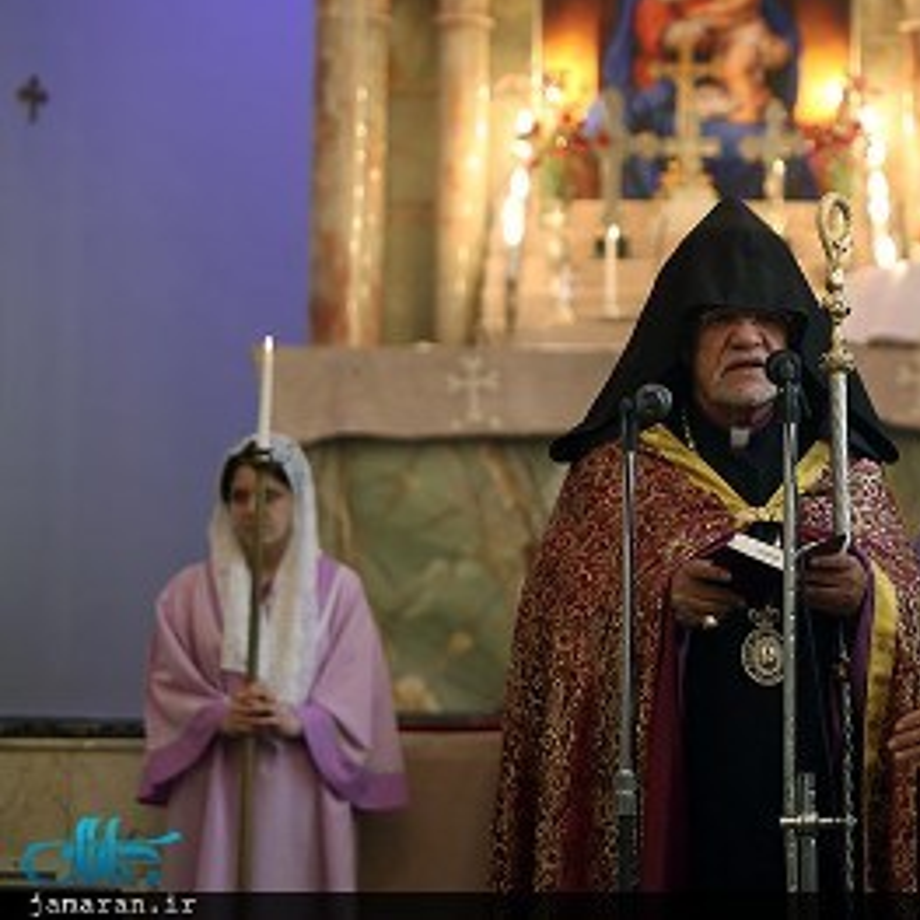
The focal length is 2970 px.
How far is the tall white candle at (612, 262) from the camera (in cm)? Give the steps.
Opposite edges: (612, 218), (608, 318)
Real span ≈ 39.9 cm
Span in the image = √((612 - 608)² + (318 - 218)²) = 100 px
Distance from the camera = focal length · real span / span in the image = 2970 · 39.9 / 100 = 1185.0 cm
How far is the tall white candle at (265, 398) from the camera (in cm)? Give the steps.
Opposite edges: (270, 335), (262, 448)
Real span ≈ 26.6 cm
Span in the image = √((270 - 262)² + (448 - 335)²) = 113 px
Distance from the camera = focal length · real span / span in the image = 2970 · 26.6 / 113 = 699.1 cm
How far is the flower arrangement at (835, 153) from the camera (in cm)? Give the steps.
Opposite edges: (832, 122), (832, 191)
Real span ≈ 28.8 cm
Span in the image = 191 - 122 = 69 px
Distance from the camera = focal length · real span / span in the image = 2970 · 28.8 / 69 = 1239.7 cm
